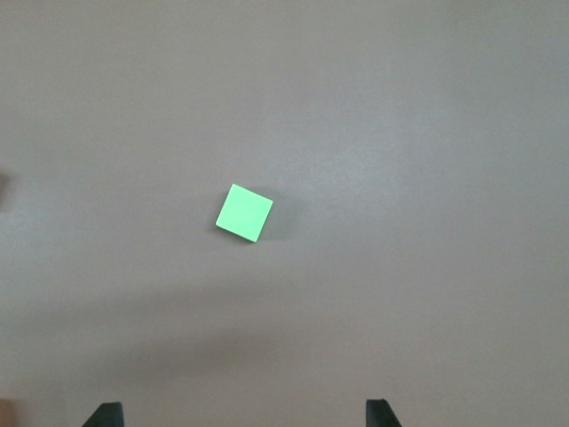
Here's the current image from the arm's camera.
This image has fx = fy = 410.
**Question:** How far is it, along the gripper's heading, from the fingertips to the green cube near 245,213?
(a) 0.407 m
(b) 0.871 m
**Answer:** a

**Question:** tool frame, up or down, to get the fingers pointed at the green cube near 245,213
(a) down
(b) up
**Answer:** b

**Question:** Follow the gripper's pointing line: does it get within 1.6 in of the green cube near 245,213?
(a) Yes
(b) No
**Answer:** b

